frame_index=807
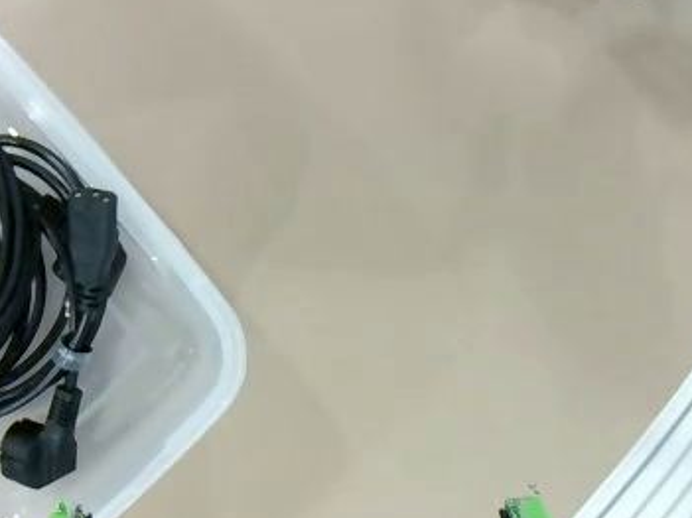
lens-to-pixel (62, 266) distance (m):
0.38
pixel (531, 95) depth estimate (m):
0.48
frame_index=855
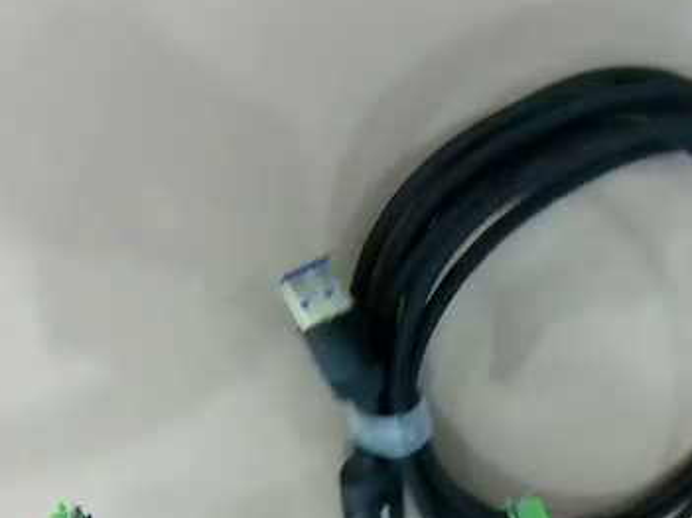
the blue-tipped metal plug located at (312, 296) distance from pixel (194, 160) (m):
0.04
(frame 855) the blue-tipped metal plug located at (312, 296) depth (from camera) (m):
0.15
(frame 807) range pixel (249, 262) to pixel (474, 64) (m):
0.20
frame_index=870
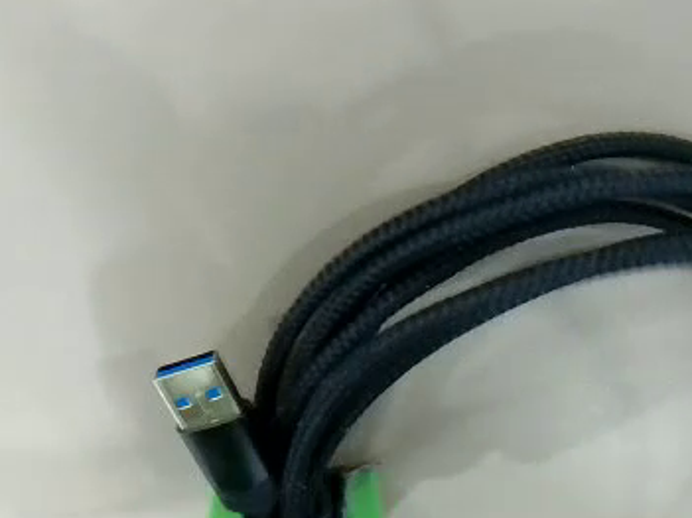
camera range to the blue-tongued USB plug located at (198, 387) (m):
0.12
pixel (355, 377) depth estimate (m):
0.13
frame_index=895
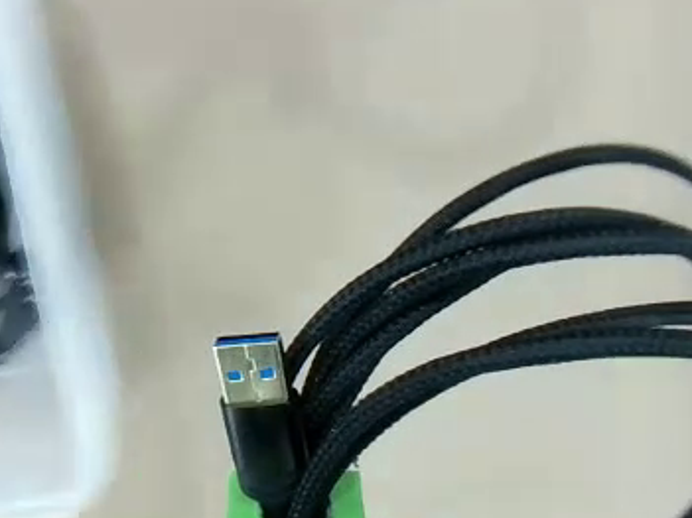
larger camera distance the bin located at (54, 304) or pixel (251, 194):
pixel (251, 194)
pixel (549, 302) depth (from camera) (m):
0.41
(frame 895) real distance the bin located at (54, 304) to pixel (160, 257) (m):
0.11
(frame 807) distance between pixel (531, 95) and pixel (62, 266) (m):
0.32
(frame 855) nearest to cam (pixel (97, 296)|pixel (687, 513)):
pixel (97, 296)
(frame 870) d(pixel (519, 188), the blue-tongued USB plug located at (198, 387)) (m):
0.06
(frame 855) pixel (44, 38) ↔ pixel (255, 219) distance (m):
0.06
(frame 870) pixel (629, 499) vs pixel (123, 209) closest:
pixel (123, 209)
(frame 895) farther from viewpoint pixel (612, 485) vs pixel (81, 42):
pixel (612, 485)
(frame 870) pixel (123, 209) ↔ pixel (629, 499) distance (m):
0.13
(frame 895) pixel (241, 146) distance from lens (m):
0.38
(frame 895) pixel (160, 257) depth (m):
0.40
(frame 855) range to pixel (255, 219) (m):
0.17
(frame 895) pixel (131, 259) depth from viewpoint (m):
0.40
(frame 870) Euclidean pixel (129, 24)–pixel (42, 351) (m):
0.07
